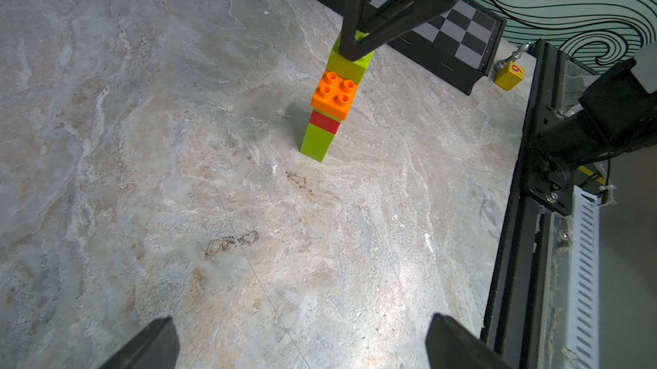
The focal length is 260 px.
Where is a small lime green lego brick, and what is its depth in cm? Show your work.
Location: (351, 70)
Endpoints: (330, 51), (366, 68)
Span in pixels = √((366 - 330)² + (68 - 51)²) = 40 px
True span ≈ 3.4 cm
Distance = focal length × true span / span in pixels = 260 × 3.4 / 40 = 22.1 cm
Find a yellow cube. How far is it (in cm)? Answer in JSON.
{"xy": [510, 75], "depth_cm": 45.2}
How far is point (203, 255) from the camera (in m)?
0.265
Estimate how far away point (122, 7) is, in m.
0.379
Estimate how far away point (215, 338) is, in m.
0.239
